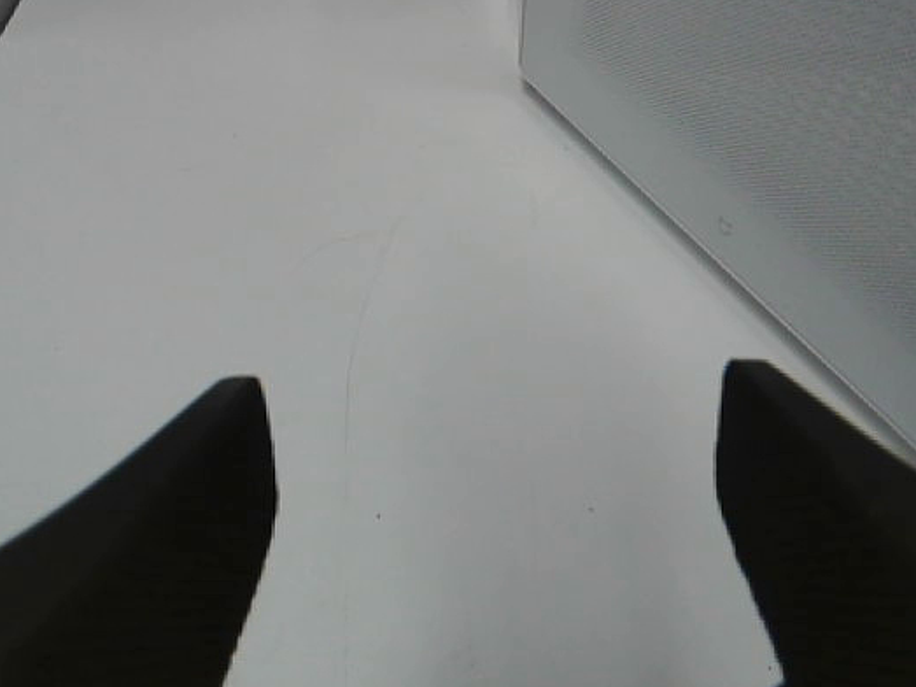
Operator: distance left right from fingers to the microwave located at column 815, row 116? Use centimeters.
Robot: Right: 13.3 centimetres
Operator: How much reach is still needed along the approach axis to get level with the microwave located at column 815, row 116? Use centimeters.
Robot: Around 24.1 centimetres
